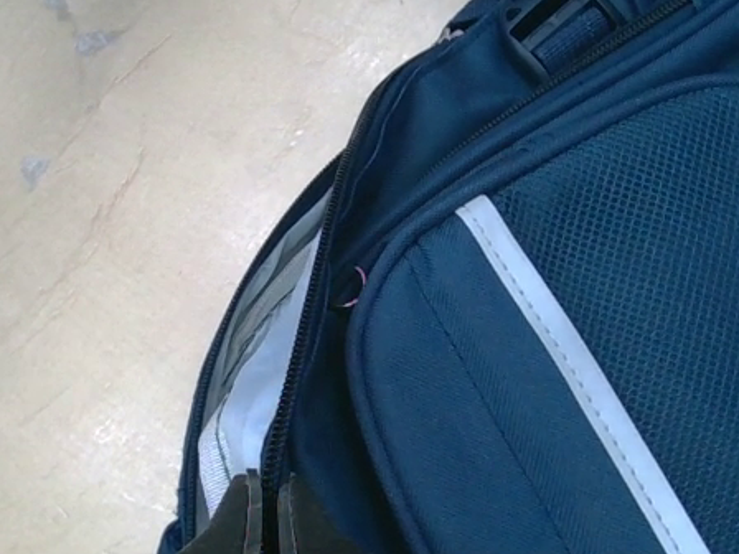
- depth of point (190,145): 32.5cm.
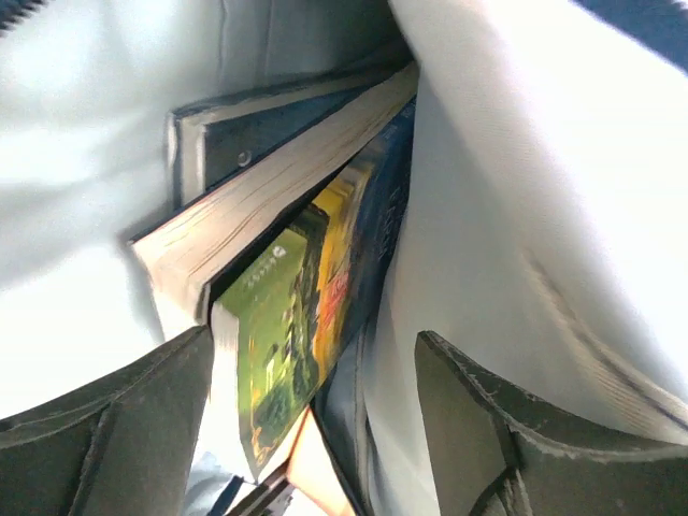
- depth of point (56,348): 18.4cm.
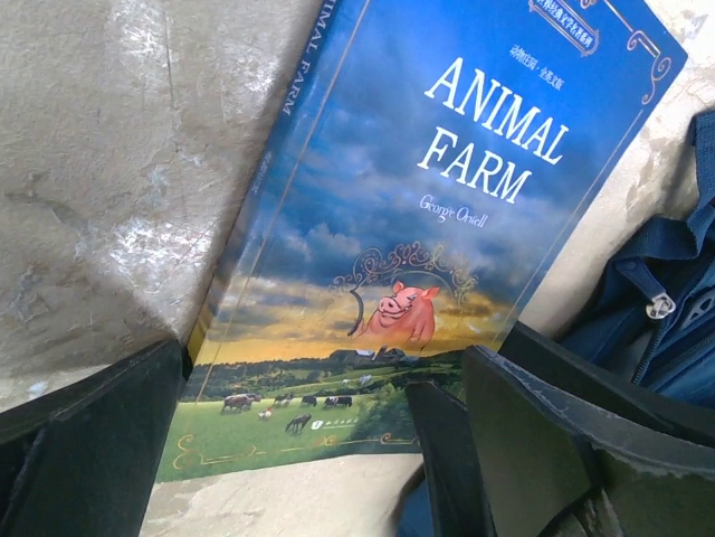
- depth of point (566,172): 18.7cm.
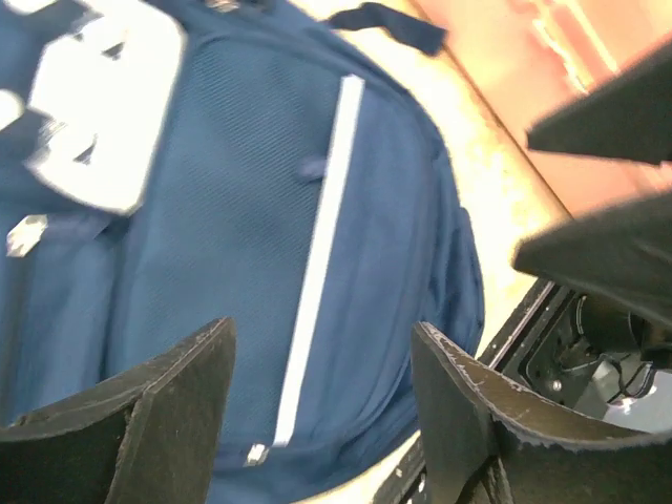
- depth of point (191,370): 10.4cm.
